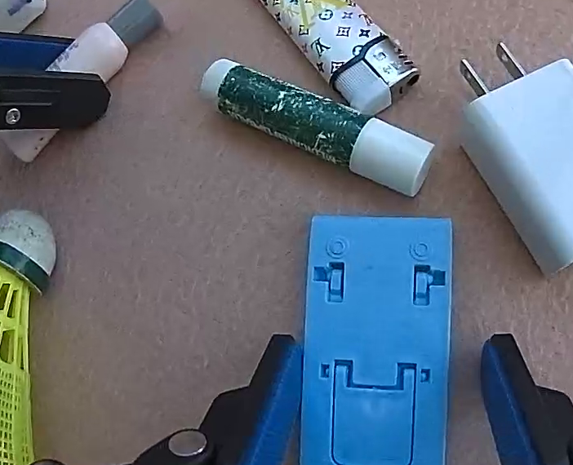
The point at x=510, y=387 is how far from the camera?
3.4 inches
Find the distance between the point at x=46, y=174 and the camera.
6.6 inches
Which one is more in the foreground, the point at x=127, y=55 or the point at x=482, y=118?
the point at x=482, y=118
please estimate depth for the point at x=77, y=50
6.2 inches
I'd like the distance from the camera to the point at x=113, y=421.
5.4 inches
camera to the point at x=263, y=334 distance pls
5.3 inches
